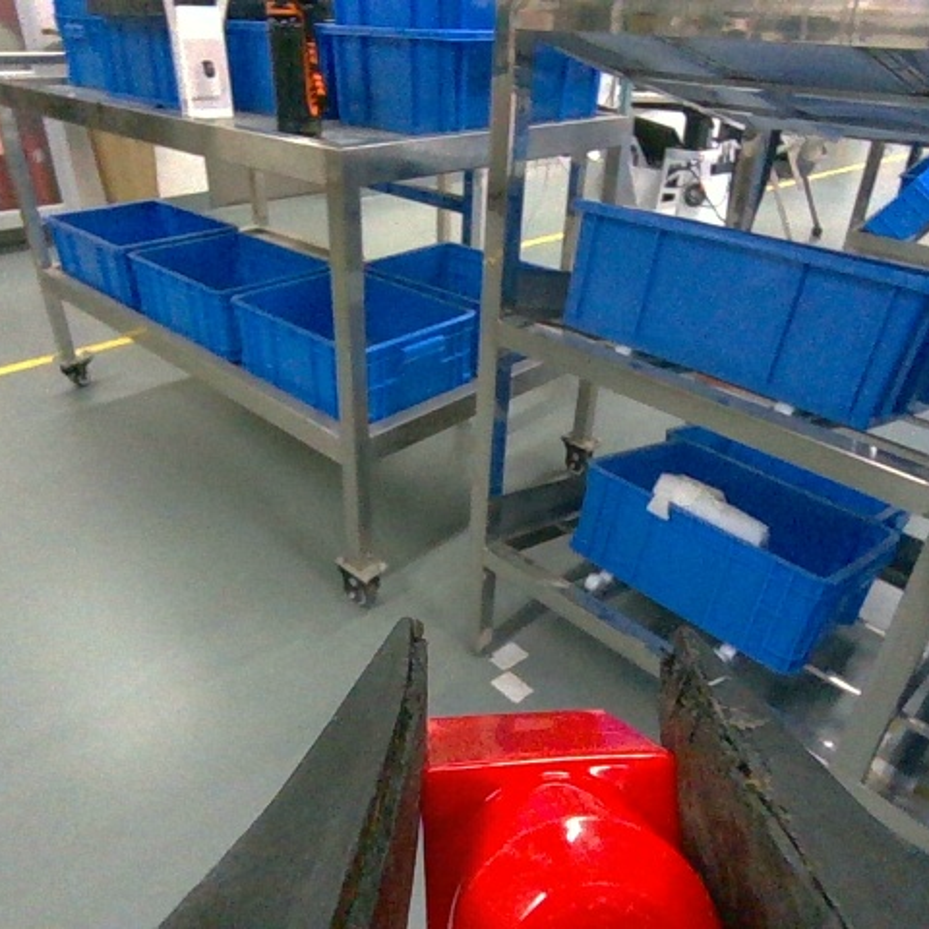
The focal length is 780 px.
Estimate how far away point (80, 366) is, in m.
2.51
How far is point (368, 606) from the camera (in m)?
1.63
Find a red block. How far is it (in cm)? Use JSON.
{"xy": [552, 821], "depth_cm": 8.4}
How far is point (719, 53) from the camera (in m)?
0.87
